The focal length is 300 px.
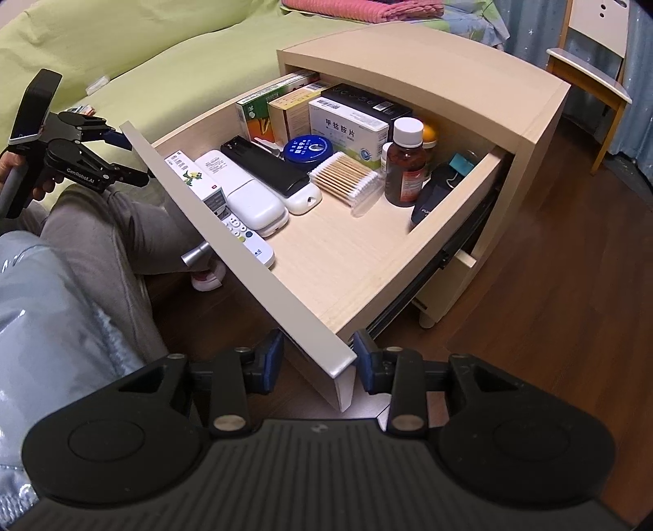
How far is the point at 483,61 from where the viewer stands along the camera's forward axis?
327mm

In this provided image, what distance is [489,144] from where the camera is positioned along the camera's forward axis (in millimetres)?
273

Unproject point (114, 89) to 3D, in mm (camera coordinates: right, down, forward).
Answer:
(-582, -486, 622)

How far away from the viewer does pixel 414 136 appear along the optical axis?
0.27 meters

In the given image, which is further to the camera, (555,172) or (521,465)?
(555,172)

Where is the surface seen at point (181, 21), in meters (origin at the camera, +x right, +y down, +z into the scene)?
(-0.483, -0.837, 0.737)

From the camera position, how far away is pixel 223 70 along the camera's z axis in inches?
20.44

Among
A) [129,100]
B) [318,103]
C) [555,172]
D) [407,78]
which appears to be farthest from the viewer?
[555,172]

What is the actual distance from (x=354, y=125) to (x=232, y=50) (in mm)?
511

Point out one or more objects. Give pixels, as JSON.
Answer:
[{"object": "chair", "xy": [591, 73]}]

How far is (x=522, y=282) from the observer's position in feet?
2.10

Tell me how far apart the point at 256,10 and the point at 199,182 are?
106.4cm

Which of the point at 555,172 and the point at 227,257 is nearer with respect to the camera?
the point at 227,257

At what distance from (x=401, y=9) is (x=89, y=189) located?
38.48 inches

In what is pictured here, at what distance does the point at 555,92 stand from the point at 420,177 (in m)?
0.27

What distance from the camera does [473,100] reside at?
0.25 meters

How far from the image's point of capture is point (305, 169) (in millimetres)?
367

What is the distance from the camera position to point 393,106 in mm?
328
